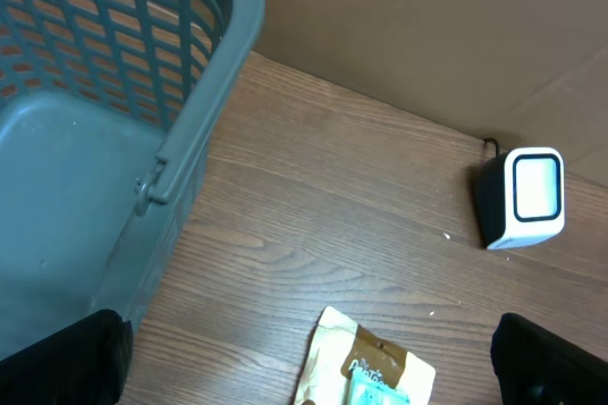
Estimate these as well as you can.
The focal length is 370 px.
Does a rightward nudge carry the grey basket at 86,81 away from the centre or toward the centre of the image?

toward the centre

Turn this picture through a half turn: is the grey basket at 86,81 then on the right or left of it?

right

To bring the crinkled packet at 345,348 within the gripper's grasp, should the gripper travel toward the camera image's right side?

yes

From the camera's view, which side of the crinkled packet at 345,348, right or left, is farther from the gripper?

right

